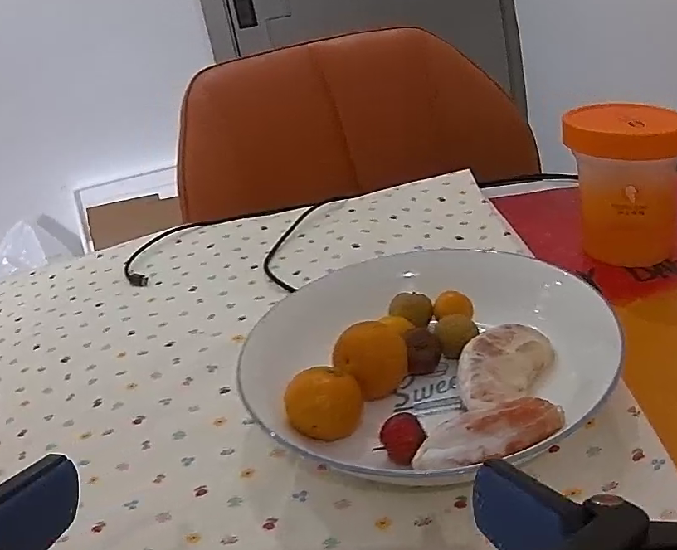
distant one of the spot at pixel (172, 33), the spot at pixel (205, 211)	the spot at pixel (172, 33)
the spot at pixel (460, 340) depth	34.9 centimeters
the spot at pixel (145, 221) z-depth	179.5 centimeters
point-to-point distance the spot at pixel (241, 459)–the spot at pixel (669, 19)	107.4 centimeters
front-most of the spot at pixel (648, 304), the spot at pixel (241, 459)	the spot at pixel (241, 459)
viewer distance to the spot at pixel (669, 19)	94.5 centimeters
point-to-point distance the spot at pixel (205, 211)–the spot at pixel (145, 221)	120.2 centimeters
